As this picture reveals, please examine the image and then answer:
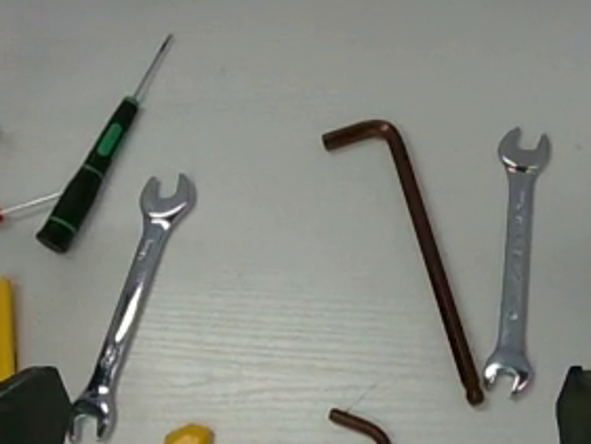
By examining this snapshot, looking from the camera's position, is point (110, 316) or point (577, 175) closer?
point (577, 175)

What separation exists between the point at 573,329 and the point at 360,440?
107 mm

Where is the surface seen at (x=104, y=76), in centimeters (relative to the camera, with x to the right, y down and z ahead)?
(-11.3, -8.5, 49.8)

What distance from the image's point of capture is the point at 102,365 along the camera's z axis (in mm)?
415

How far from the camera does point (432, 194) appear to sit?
1.347 feet

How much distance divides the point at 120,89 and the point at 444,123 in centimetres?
19.1

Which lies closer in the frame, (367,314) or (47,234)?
(367,314)

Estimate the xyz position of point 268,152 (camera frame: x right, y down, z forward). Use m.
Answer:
(-0.014, -0.036, 0.446)

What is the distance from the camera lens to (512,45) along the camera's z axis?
1.429 ft

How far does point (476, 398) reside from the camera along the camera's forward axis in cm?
35.8

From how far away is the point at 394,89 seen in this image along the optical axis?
44.3 cm

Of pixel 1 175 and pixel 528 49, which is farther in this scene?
pixel 1 175

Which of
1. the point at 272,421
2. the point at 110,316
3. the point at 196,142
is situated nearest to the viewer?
the point at 272,421

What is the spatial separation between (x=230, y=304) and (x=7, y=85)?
0.708ft

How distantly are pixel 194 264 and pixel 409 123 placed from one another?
5.21 inches

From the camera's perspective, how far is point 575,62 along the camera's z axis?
422mm

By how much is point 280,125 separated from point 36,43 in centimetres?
17.9

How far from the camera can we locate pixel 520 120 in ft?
1.363

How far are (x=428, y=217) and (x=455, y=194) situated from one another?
1.8 cm

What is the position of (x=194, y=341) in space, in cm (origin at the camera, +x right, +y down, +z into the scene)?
(-5.0, 6.0, 41.0)

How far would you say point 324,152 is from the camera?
17.20 inches

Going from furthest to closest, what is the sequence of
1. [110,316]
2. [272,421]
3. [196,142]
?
[196,142] → [110,316] → [272,421]

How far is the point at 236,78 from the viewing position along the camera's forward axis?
0.472m
